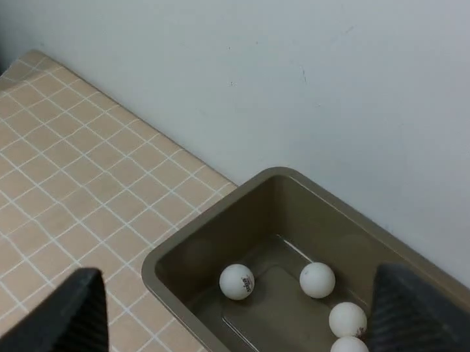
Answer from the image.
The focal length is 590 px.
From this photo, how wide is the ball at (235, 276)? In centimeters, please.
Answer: About 3.9 centimeters.
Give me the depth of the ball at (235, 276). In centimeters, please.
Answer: About 66.4 centimeters.
